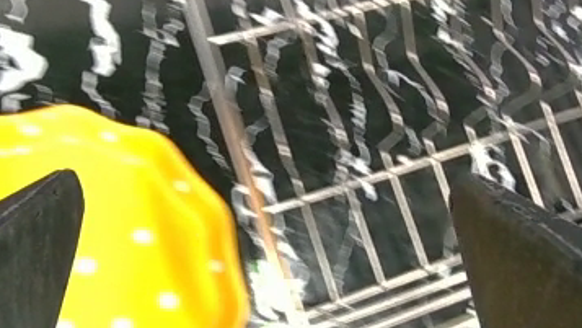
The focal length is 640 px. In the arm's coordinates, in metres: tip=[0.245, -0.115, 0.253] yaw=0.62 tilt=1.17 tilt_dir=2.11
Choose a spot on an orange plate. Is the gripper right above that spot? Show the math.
Orange plate: pixel (155, 302)
Going straight down, the gripper lands at: (199, 254)
Gap right in the picture ≈ -0.021 m
Gap up in the picture ≈ -0.026 m
Picture right, in the arm's axes = (cos(yaw), sin(yaw)) = (cos(0.62), sin(0.62)) = (0.814, 0.581)
Picture up, in the arm's axes = (-sin(yaw), cos(yaw)) = (-0.581, 0.814)
Move = gap right * picture right + gap up * picture up = -0.021 * (0.814, 0.581) + (-0.026) * (-0.581, 0.814) = (-0.002, -0.033) m
Target = tip + move = (0.245, -0.115) + (-0.002, -0.033) = (0.243, -0.148) m
Distance to move = sqrt((-0.002)^2 + (-0.033)^2) = 0.033 m
Lined up (within 0.02 m)? 0.033 >= 0.02, so no
